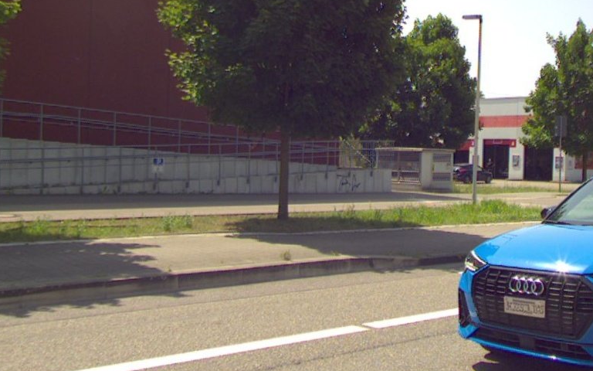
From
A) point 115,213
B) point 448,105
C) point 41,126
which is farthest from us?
point 448,105

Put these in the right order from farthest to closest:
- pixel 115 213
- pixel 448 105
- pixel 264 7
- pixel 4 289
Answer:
pixel 448 105
pixel 115 213
pixel 264 7
pixel 4 289

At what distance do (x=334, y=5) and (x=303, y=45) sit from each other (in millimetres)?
975

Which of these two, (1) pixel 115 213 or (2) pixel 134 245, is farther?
(1) pixel 115 213

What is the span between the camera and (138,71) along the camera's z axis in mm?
27276

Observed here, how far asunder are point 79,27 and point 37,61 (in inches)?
71.7

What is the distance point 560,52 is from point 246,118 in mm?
26783

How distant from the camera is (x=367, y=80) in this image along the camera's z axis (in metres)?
15.7

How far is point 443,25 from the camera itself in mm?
41914

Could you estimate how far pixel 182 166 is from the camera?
1046 inches

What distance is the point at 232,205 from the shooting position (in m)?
21.0

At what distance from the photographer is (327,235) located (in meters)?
15.0

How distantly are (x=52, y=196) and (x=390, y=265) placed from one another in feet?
39.9

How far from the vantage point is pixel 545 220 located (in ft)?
20.9

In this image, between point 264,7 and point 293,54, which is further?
point 293,54

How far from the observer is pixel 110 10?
26.5m

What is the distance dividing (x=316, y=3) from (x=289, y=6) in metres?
0.60

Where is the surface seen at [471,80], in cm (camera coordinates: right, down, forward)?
(957, -549, 4130)

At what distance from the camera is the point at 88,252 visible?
11.2 meters

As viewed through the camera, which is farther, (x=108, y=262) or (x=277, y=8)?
(x=277, y=8)

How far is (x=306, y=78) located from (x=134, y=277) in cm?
640

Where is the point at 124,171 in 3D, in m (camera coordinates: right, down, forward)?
(-5.58, -0.47, 25.30)

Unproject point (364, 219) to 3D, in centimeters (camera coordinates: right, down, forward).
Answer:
(154, 74, 1739)
